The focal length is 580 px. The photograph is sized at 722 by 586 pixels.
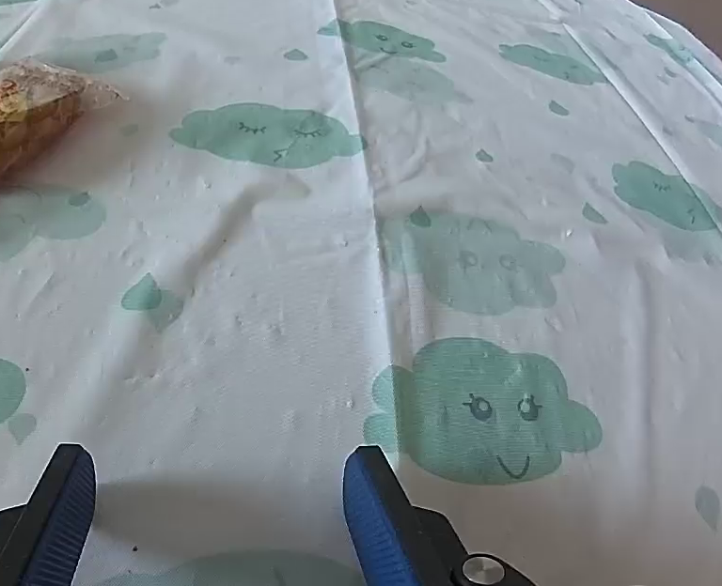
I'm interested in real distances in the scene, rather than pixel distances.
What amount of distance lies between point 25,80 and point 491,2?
32.8cm

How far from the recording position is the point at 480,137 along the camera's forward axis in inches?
9.50

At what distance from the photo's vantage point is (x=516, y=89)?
0.929 ft

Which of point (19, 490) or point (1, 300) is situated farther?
point (1, 300)

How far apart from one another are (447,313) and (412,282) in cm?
1.5

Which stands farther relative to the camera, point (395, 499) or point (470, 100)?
point (470, 100)

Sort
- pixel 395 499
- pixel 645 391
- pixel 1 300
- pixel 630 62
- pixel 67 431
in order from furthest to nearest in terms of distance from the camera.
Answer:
pixel 630 62, pixel 645 391, pixel 1 300, pixel 67 431, pixel 395 499

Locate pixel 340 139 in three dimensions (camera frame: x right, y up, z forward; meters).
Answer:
(-0.006, 0.060, 0.221)

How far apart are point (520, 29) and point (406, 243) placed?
0.822ft

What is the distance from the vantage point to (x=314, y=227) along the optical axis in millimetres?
184

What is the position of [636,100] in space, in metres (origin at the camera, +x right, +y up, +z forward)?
(0.176, 0.115, 0.315)

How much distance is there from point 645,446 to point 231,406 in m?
0.119

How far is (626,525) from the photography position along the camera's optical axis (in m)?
0.135

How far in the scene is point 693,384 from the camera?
0.172 m

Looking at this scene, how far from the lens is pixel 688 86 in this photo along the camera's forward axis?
1.197 feet

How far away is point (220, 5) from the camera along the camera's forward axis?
11.88 inches

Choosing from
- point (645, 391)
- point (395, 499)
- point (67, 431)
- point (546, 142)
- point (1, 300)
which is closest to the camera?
point (395, 499)

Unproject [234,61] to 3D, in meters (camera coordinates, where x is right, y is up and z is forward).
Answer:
(-0.055, 0.110, 0.254)

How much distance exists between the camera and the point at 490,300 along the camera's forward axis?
178mm

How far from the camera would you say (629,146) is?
0.270m

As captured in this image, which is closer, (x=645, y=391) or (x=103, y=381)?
(x=103, y=381)

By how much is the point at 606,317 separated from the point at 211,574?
0.145 meters

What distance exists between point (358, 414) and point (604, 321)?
0.094 m
